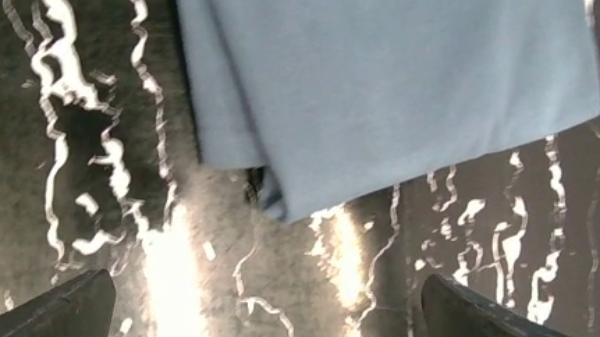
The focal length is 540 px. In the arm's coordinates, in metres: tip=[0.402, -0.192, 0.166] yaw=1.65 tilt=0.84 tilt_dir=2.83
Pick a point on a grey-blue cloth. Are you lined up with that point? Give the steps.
Grey-blue cloth: at (386, 32)
Where the gripper would land, going straight down: (158, 225)
Error right in the picture: about 0.115 m
Error up in the picture: about 0.104 m
Picture right, in the arm's axes = (cos(yaw), sin(yaw)) = (cos(1.65), sin(1.65)) = (-0.079, 0.997)
Picture up, in the arm's axes = (-sin(yaw), cos(yaw)) = (-0.997, -0.079)
Move = error right * picture right + error up * picture up = 0.115 * (-0.079, 0.997) + 0.104 * (-0.997, -0.079) = (-0.113, 0.106) m
Goal = tip + move = (0.402, -0.192) + (-0.113, 0.106) = (0.289, -0.086) m
Distance to move = sqrt((-0.113)^2 + 0.106^2) = 0.155 m
Lined up (within 0.02 m)? 0.155 >= 0.02, so no
